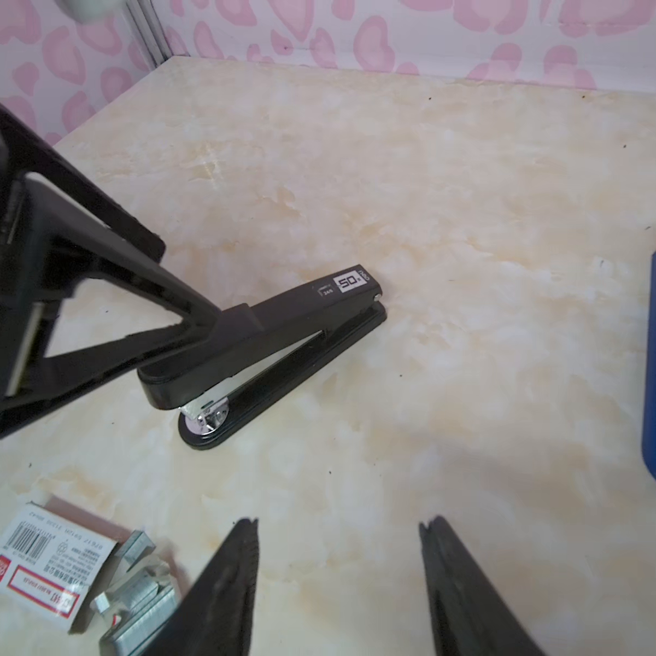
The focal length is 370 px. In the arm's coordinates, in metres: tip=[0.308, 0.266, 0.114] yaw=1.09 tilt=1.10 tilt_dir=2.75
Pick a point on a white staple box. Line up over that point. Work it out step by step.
White staple box: pixel (42, 562)
Going straight down, the gripper lands at: (373, 571)
Gap right in the image: about -0.176 m
Gap up in the image: about 0.007 m
Image right, in the arm's axes = (cos(yaw), sin(yaw)) = (cos(1.09), sin(1.09)) = (0.462, 0.887)
Image up, in the arm's axes = (-sin(yaw), cos(yaw)) = (-0.887, 0.462)
Move = gap right * image right + gap up * image up = -0.176 * (0.462, 0.887) + 0.007 * (-0.887, 0.462) = (-0.088, -0.153) m
New position = tip + move = (0.308, 0.266) + (-0.088, -0.153) = (0.220, 0.113) m
Length of the move = sqrt((-0.088)^2 + (-0.153)^2) = 0.177 m
Lined up to begin with (within 0.02 m)? 0.177 >= 0.02, so no
